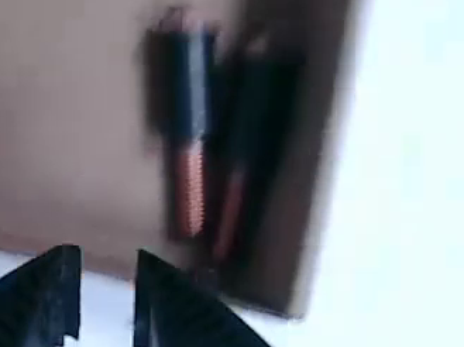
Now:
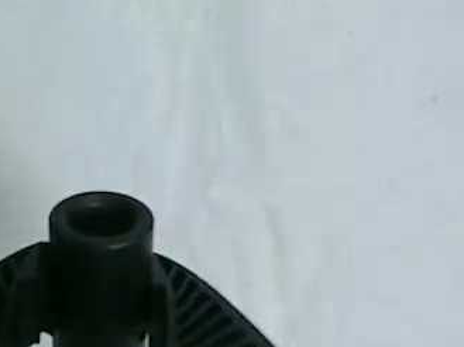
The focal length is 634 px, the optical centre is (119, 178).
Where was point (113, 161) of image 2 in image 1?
out of view
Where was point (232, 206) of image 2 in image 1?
out of view
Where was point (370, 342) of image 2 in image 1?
out of view
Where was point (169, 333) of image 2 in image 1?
on the gripper
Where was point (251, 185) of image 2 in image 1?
out of view
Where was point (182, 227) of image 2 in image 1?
out of view
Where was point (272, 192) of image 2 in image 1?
out of view
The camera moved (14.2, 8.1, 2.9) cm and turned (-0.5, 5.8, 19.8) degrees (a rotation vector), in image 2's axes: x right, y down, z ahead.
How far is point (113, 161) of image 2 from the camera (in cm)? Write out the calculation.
In image 1: out of view, so can't triangulate
Depth ≈ 18.0 cm
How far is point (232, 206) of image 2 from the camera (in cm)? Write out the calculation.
In image 1: out of view, so can't triangulate
Depth ≈ 17.9 cm
